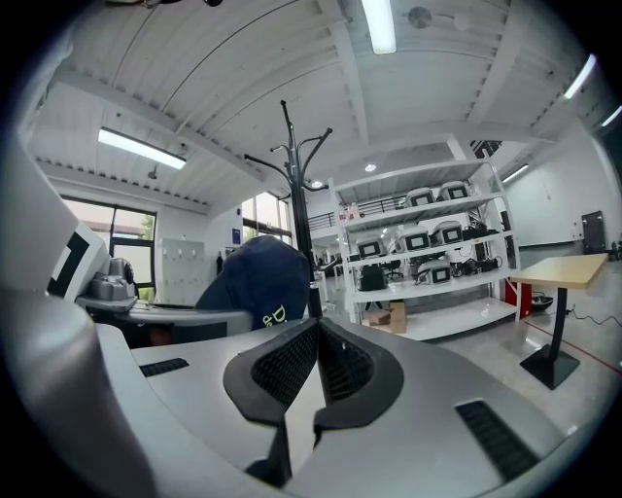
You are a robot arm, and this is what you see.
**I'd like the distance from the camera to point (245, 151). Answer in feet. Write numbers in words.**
Six feet

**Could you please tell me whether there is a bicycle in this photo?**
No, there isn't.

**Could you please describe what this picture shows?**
A wide-angle view past a gripper's dark, mesh-textured jaws shows a bright workshop-like room with a black coat stand, a dark blue item with yellow-green lettering, white shelves holding grey and white devices, and a small table with a light wooden top.

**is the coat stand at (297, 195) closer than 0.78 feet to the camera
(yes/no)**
No

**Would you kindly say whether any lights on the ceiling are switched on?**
Yes, several ceiling lights are on.

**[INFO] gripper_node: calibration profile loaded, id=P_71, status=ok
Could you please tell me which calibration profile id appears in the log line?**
The calibration profile id is P_71.

